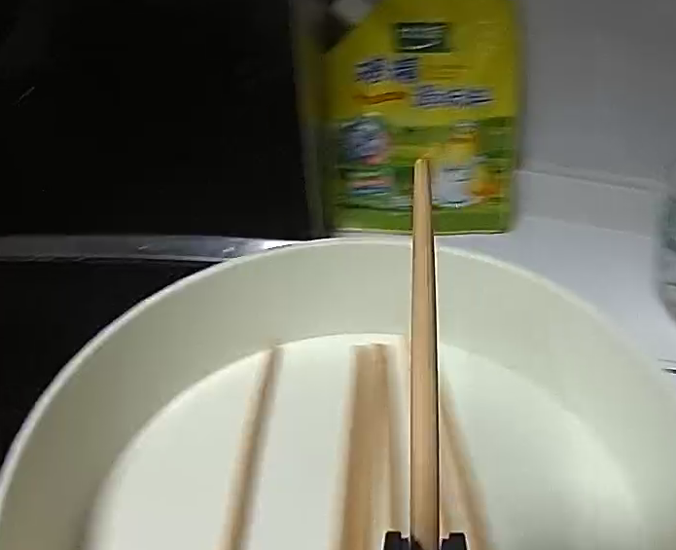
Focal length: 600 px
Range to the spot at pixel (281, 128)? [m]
0.360
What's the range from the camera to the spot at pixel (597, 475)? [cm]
24.7
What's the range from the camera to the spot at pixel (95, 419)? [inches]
10.2
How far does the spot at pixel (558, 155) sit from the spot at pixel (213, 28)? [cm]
25.3
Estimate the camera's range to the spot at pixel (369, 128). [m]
0.401
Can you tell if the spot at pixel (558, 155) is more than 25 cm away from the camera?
yes
